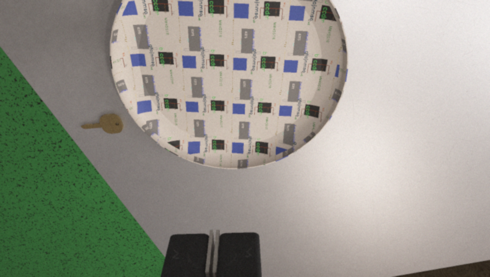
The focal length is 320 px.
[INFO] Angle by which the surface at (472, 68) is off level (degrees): 0 degrees
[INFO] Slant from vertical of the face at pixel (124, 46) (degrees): 60 degrees
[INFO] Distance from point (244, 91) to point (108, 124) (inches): 6.2 inches
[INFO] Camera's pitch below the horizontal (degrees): 56 degrees
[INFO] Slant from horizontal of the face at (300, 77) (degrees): 0 degrees
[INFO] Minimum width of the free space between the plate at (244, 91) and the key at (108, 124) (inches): 1.1 inches
